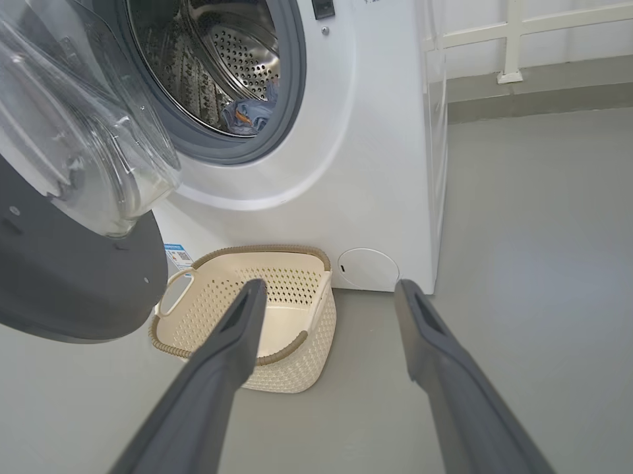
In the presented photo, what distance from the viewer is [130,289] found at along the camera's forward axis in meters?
0.28

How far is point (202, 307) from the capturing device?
1.935ft

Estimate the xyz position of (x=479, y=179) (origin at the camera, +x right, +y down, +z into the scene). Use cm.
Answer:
(38.6, -13.7, 76.0)

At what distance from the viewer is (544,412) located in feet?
1.22

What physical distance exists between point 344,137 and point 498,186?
1.634 feet

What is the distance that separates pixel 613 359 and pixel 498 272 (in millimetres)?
191

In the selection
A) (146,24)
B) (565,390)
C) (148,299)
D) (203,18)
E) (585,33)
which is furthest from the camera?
(585,33)

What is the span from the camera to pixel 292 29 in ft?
1.13

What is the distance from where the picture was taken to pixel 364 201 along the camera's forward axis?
1.466 feet

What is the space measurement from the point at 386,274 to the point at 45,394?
0.71 metres

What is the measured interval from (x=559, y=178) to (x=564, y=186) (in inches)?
1.29

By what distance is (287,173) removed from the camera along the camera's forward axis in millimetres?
479

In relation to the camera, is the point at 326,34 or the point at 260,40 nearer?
the point at 326,34

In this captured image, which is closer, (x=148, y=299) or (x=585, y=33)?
(x=148, y=299)

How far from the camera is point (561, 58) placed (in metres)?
0.91

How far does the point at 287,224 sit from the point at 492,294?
35.1 cm

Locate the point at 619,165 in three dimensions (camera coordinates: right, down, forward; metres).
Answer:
(0.655, -0.155, 0.669)

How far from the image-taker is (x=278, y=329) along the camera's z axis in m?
0.60

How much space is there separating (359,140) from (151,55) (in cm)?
39.3

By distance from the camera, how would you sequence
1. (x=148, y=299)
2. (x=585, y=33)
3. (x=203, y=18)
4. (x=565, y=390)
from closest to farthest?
1. (x=148, y=299)
2. (x=565, y=390)
3. (x=203, y=18)
4. (x=585, y=33)

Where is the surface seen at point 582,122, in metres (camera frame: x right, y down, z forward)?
(0.720, -0.312, 0.843)

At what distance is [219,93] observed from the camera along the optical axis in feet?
2.29

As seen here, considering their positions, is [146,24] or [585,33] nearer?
[146,24]
